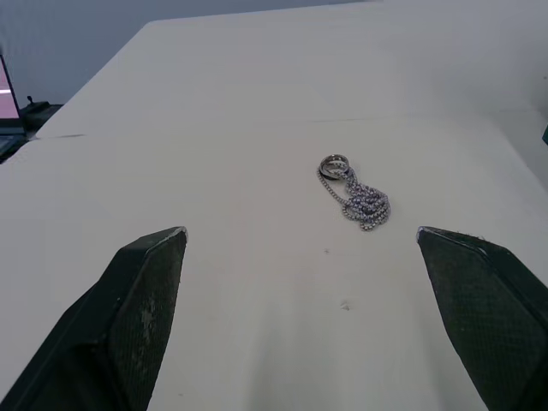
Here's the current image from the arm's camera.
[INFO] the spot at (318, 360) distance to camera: 6.3 inches
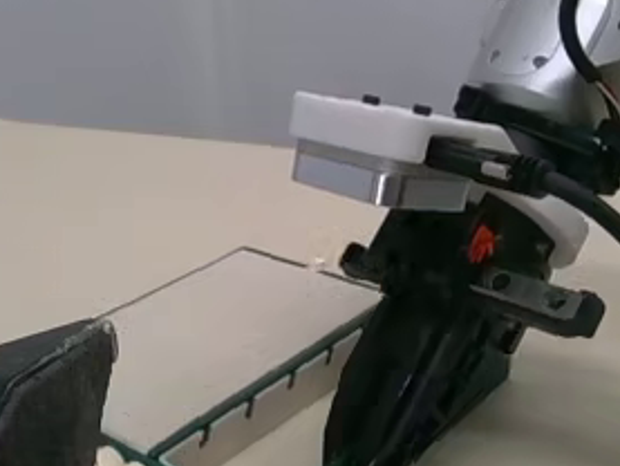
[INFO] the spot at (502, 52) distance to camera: 12.0 inches
